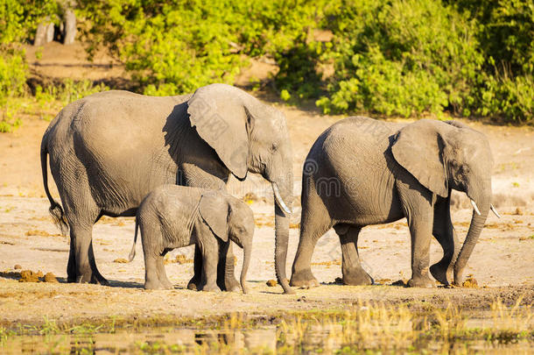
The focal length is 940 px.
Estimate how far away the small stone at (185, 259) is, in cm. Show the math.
Edges: (175, 260), (192, 259)
Physical size ≈ 23.3 cm
Size in the image = √((192 − 175)² + (260 − 259)²) = 17 px
Depth = focal length × physical size / size in the image = 940 × 23.3 / 17 = 1288.4 cm
